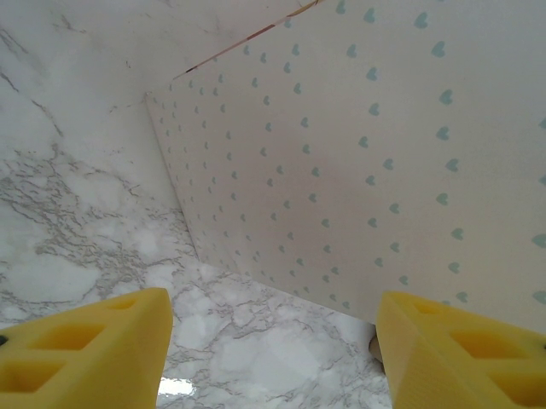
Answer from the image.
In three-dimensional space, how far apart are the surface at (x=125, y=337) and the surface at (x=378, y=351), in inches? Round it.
14 in.
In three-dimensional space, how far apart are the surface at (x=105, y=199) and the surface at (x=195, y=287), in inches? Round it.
3 in.
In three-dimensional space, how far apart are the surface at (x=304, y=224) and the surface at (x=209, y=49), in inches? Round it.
6 in.
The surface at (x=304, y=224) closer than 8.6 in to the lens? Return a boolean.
True
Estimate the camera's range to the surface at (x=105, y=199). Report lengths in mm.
183 mm.
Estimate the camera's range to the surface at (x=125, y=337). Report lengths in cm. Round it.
7 cm.
